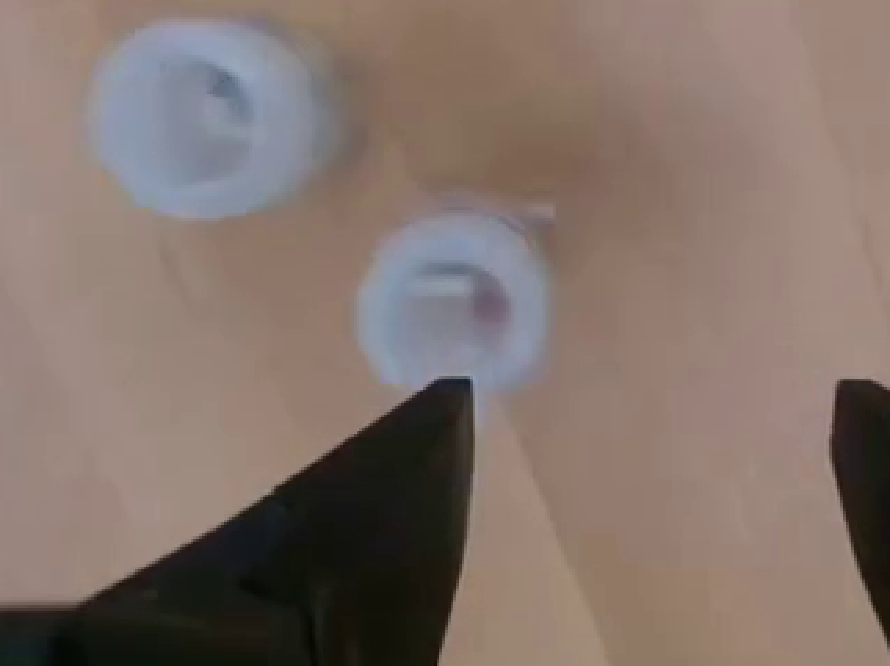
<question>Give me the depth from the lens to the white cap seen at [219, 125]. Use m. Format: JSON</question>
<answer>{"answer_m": 0.143}</answer>
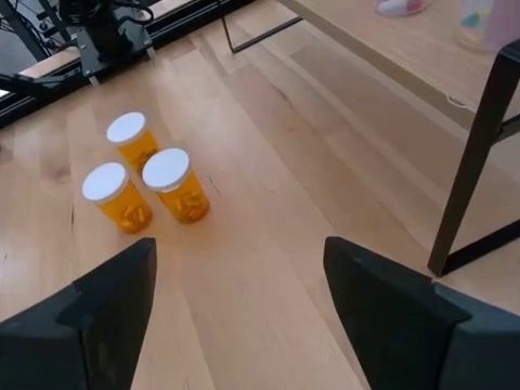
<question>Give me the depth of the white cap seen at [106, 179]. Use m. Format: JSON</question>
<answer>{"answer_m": 0.337}</answer>
